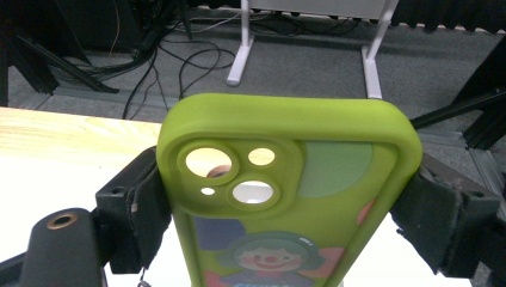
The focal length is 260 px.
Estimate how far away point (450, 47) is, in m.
1.66
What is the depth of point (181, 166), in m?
0.07
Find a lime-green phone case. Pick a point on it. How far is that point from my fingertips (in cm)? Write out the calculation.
Where the fingertips would meet: pixel (273, 158), depth ≈ 11.2 cm
Lime-green phone case: pixel (287, 170), depth ≈ 7.4 cm
Forward = object depth - fingertip depth = 7.4 - 11.2 = -3.8 cm
Right of the fingertips ≈ 0.1 cm
Down from the fingertips ≈ 0.1 cm
Straight-line distance = sqrt(forward^2 + right^2 + down^2) = sqrt((-3.8)^2 + 0.1^2 + 0.1^2) = 3.8 cm
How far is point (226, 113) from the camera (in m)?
0.07
